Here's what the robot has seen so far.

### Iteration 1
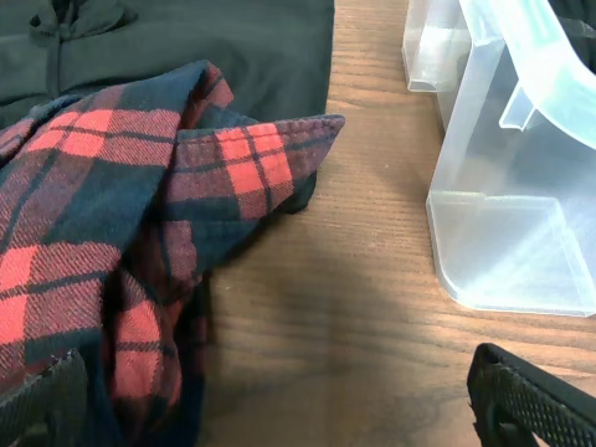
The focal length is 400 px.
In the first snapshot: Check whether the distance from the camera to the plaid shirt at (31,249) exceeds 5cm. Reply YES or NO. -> YES

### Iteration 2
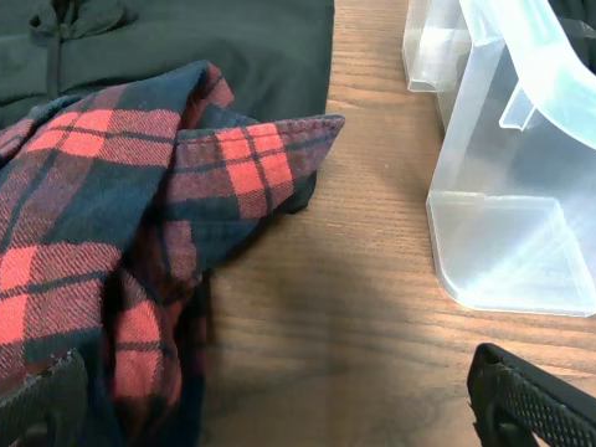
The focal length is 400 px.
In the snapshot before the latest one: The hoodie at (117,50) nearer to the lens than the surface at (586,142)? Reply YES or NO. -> NO
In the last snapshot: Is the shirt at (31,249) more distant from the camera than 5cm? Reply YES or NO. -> YES
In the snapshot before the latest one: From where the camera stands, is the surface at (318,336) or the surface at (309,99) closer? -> The surface at (318,336)
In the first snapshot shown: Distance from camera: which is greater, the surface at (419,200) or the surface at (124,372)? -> The surface at (419,200)
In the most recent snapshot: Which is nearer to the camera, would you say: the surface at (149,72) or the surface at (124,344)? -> The surface at (124,344)
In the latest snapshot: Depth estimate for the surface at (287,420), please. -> 17.9cm
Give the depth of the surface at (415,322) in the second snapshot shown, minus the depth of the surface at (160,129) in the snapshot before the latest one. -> 4.8cm
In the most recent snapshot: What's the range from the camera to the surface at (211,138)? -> 16.5cm
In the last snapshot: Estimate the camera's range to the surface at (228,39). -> 24.8cm
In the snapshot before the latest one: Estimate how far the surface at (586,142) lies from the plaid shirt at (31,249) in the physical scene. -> 15.0cm
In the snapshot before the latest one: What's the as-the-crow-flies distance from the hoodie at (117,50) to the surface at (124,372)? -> 21.0cm
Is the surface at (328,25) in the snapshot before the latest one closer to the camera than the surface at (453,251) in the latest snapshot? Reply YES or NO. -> NO
